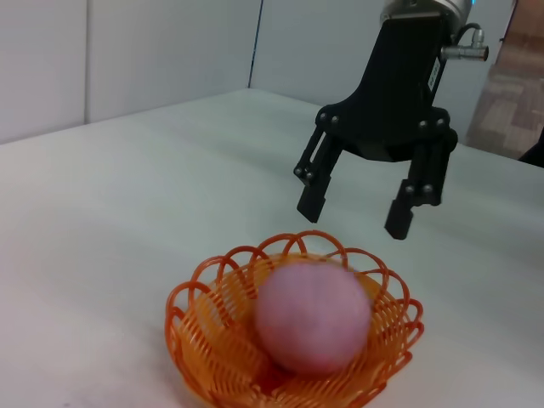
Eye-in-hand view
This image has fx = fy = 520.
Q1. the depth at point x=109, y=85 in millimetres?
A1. ~589 millimeters

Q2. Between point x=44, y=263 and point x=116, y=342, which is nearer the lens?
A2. point x=116, y=342

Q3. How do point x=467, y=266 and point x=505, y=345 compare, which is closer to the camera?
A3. point x=505, y=345

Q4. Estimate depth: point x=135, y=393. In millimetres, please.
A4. ~258 millimeters

